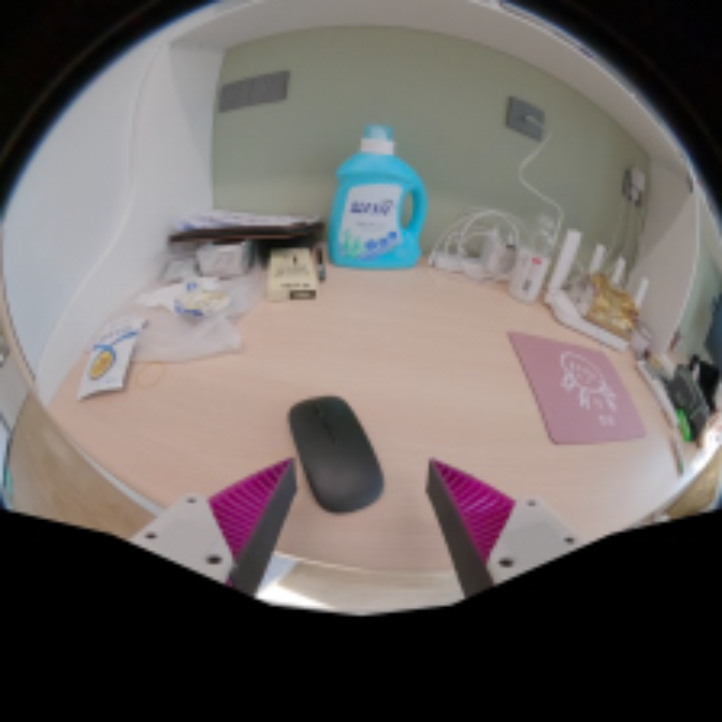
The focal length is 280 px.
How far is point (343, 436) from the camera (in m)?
0.21
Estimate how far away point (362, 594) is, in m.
0.66
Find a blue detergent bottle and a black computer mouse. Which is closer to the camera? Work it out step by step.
Blue detergent bottle: at (365, 230), depth ≈ 45.8 cm
Black computer mouse: at (340, 462), depth ≈ 19.7 cm
Compare the depths: 19.7 < 45.8
Answer: black computer mouse
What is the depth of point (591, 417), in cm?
27.8
